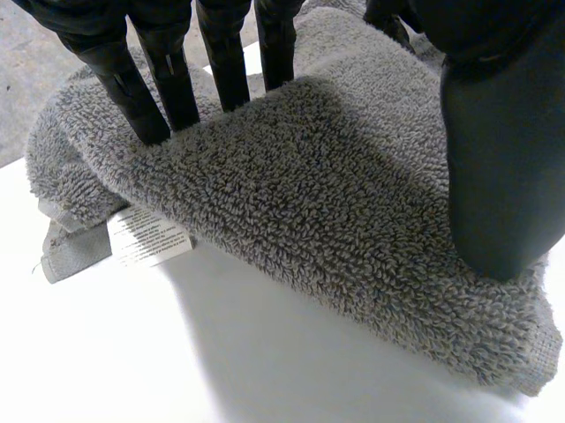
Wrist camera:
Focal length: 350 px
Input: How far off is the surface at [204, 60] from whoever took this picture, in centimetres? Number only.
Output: 67.4
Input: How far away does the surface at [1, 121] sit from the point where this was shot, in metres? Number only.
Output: 0.558
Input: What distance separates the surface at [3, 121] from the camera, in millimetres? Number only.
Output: 560
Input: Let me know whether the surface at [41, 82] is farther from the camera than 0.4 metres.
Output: yes
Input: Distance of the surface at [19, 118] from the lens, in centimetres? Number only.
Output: 56.8
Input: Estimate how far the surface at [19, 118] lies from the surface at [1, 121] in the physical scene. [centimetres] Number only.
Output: 2.5
